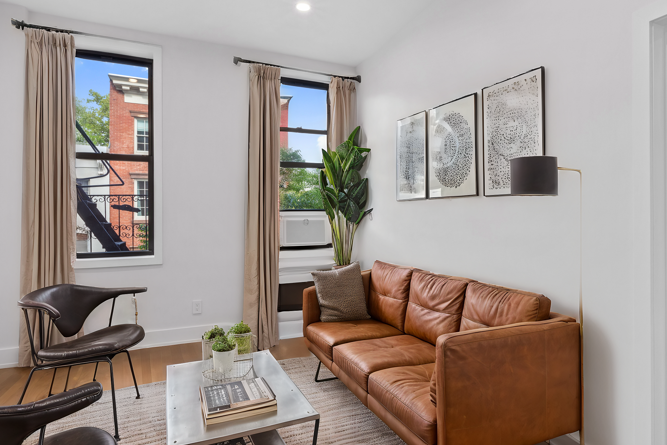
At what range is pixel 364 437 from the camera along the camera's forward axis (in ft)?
7.76

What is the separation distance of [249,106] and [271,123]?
0.27 m

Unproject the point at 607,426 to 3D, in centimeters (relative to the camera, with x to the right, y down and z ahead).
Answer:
(132, 98, 192)

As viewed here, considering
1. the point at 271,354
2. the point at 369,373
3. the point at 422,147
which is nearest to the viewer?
the point at 369,373

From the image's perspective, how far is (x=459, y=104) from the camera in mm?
2919

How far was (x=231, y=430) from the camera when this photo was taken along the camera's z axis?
5.79 feet

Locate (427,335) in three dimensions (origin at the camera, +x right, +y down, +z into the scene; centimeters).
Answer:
(62, 75, 272)

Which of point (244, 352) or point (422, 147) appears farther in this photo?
point (422, 147)

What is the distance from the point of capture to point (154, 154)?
13.2 ft

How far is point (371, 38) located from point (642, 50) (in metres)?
2.66

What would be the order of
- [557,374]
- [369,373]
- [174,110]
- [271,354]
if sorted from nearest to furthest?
[557,374]
[369,373]
[271,354]
[174,110]

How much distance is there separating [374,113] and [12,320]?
3.70m

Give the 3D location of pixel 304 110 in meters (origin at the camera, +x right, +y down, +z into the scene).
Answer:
(-0.31, -1.28, 4.75)

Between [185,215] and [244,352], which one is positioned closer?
[244,352]

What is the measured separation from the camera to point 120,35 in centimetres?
393

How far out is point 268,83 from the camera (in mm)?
4291

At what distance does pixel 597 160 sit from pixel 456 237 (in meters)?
1.19

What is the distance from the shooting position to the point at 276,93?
14.2 ft

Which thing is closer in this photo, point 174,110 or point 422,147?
point 422,147

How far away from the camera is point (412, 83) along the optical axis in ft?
11.7

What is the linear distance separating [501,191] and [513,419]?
1332 millimetres

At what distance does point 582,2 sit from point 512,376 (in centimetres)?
186

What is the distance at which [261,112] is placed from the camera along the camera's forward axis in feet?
14.0
